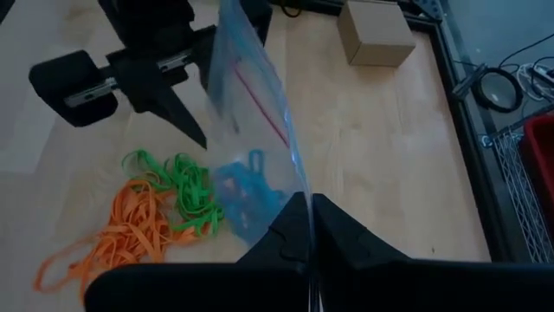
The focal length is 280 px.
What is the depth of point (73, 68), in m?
0.194
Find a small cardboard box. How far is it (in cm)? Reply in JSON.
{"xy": [374, 29], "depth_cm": 47.6}
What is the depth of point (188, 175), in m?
0.343
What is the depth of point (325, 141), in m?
0.425
